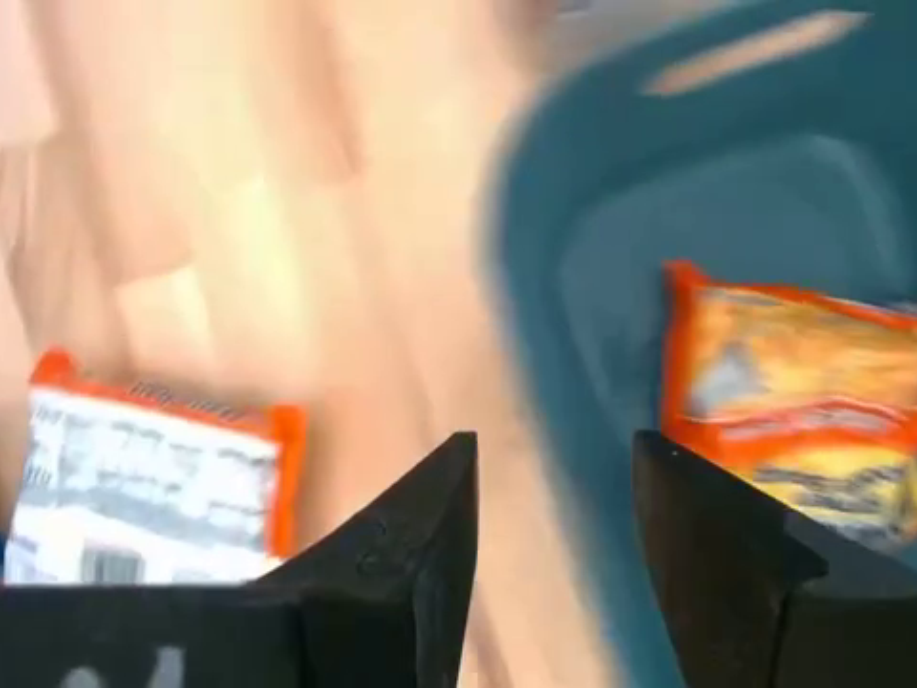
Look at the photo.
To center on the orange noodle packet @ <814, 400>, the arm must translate right.
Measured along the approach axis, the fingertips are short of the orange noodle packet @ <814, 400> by 5 inches.
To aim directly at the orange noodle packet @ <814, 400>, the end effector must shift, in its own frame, down.
